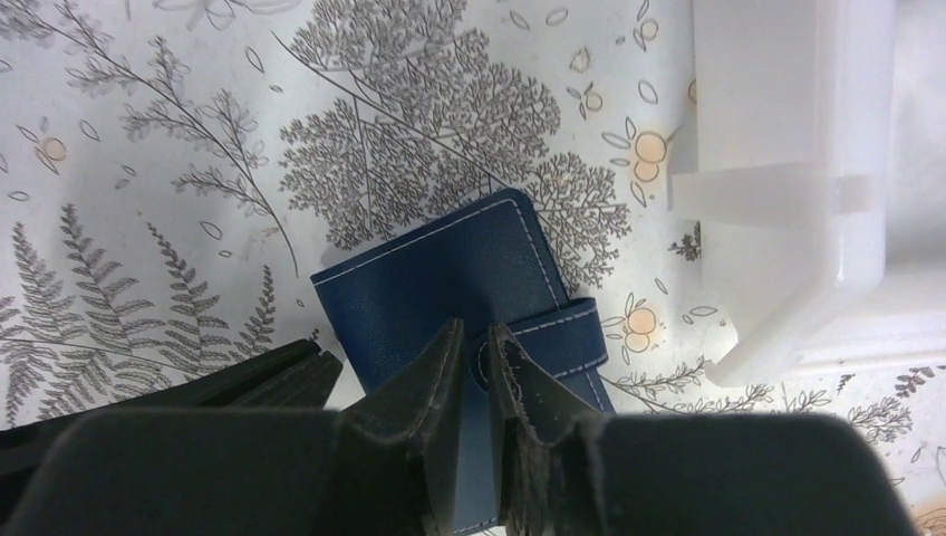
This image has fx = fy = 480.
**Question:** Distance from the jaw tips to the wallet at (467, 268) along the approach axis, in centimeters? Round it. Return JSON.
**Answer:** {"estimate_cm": 2}

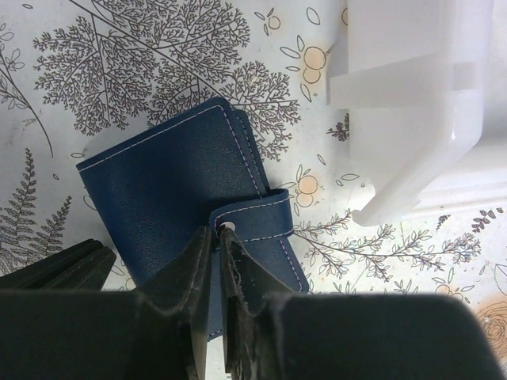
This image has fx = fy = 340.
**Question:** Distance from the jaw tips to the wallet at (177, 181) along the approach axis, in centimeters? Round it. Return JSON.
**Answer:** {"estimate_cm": 2}

